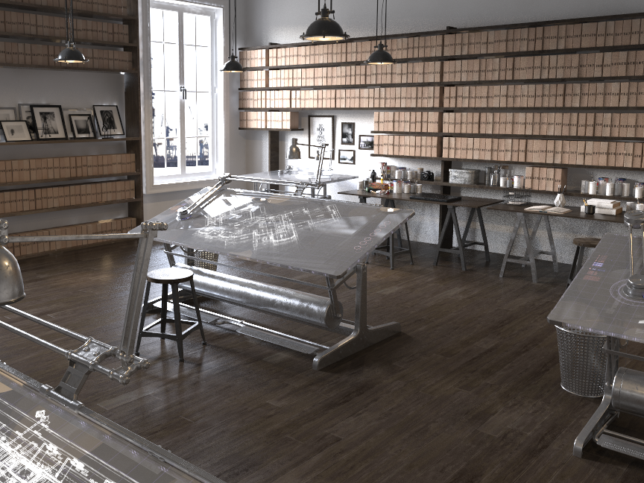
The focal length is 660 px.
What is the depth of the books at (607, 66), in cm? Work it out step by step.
Opposite edges: (608, 52), (605, 76)
Actual size ≈ 22.9 cm
Size in pixels = sqrt((608 - 605)^2 + (76 - 52)^2) = 24 px
Distance from the camera = focal length * actual size / size in pixels = 660 * 22.9 / 24 = 629.7 cm
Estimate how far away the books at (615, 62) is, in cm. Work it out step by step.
Opposite edges: (615, 51), (615, 76)
Actual size ≈ 22.6 cm
Size in pixels = 76 - 51 = 25 px
Distance from the camera = focal length * actual size / size in pixels = 660 * 22.6 / 25 = 596.6 cm
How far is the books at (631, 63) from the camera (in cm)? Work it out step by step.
Opposite edges: (631, 50), (629, 76)
Actual size ≈ 23.3 cm
Size in pixels = sqrt((631 - 629)^2 + (76 - 50)^2) = 26 px
Distance from the camera = focal length * actual size / size in pixels = 660 * 23.3 / 26 = 591.5 cm
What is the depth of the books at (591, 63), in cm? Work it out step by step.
Opposite edges: (593, 53), (588, 77)
Actual size ≈ 23.2 cm
Size in pixels = sqrt((593 - 588)^2 + (77 - 53)^2) = 25 px
Distance from the camera = focal length * actual size / size in pixels = 660 * 23.2 / 25 = 612.5 cm
